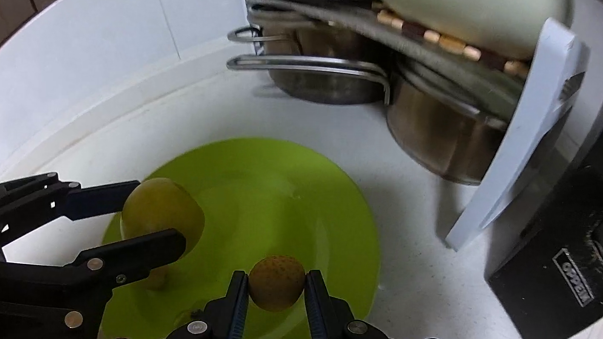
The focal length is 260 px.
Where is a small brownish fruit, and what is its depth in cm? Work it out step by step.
Location: (278, 278)
Edge pixels: (277, 255), (277, 311)
Size in the image = 311 - 255 = 56 px
Physical size ~ 2.6 cm
Depth = focal length * physical size / size in the image = 260 * 2.6 / 56 = 12.1 cm
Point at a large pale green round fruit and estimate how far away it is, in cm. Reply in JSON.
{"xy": [157, 205], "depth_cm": 12.8}
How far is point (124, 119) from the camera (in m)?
0.362
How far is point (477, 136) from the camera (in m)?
0.155
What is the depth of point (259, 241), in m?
0.193
